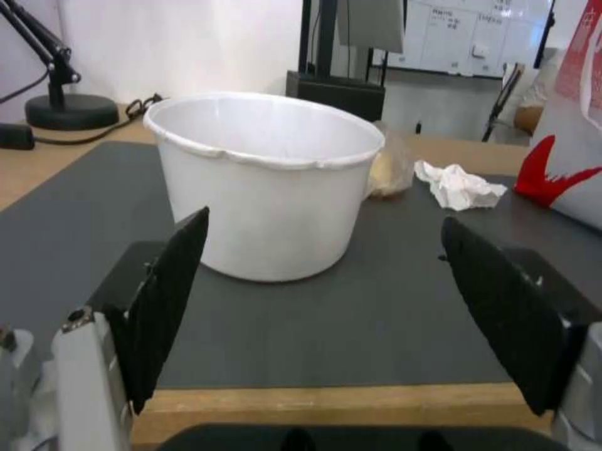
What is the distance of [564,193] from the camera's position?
0.46m

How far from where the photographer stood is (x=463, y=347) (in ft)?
0.79

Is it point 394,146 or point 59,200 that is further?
point 394,146

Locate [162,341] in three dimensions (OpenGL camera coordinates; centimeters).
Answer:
(-4.3, -2.7, -9.2)

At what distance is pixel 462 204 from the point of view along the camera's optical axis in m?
0.44

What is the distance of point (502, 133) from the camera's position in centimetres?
215.7

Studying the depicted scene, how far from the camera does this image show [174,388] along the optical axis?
0.19 metres

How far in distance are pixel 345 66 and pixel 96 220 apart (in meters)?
2.82

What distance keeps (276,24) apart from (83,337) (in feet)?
2.49

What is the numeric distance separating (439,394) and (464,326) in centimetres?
7.0

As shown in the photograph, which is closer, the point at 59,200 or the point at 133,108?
the point at 59,200

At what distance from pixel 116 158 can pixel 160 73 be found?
0.36 m

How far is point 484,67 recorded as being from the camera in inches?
111.66

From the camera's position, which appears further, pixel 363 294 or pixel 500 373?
pixel 363 294

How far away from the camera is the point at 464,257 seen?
105mm

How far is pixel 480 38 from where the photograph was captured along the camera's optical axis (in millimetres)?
2754

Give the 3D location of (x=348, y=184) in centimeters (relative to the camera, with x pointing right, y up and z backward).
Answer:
(3.8, 2.6, -24.9)

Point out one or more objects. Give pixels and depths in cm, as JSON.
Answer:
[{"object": "white bowl", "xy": [263, 181], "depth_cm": 21.8}]
